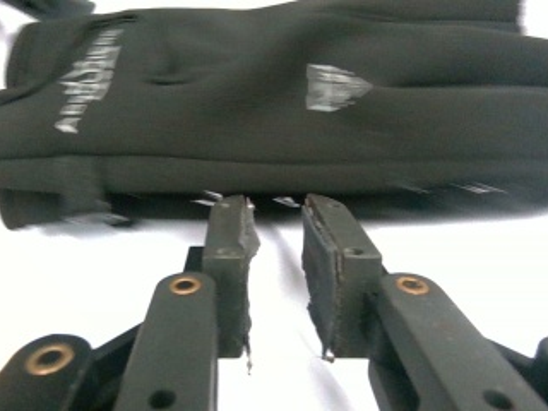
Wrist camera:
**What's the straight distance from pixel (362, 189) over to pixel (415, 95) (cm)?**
2.9

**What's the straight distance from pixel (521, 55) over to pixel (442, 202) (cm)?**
4.8

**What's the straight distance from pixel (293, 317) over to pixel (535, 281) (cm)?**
8.0

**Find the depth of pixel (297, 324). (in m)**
0.122

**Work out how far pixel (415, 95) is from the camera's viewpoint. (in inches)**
4.1

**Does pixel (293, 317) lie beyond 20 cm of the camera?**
nope

